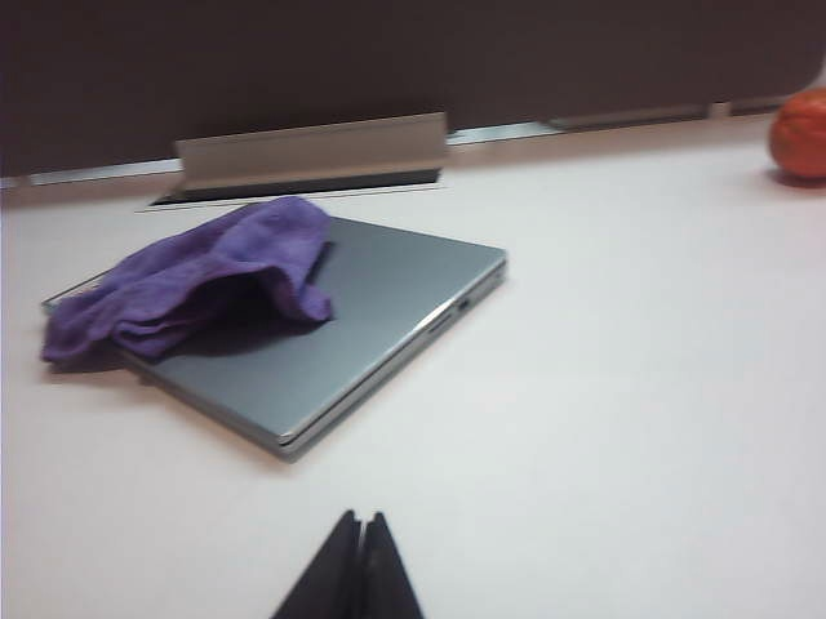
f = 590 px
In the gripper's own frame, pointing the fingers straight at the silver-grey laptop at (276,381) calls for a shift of 0.080 m to the left and 0.137 m down.
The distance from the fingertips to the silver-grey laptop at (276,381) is 0.262 m.
